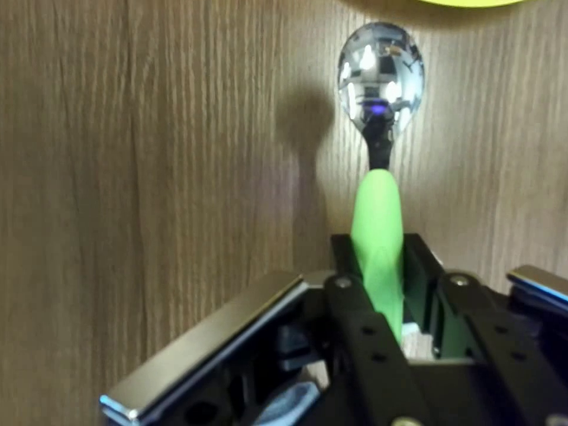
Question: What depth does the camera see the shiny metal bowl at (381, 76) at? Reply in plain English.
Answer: Somewhere near 15.1cm.

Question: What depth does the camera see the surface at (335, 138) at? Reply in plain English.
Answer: Somewhere near 22.5cm.

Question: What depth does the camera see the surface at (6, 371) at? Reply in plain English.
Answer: Somewhere near 23.3cm.

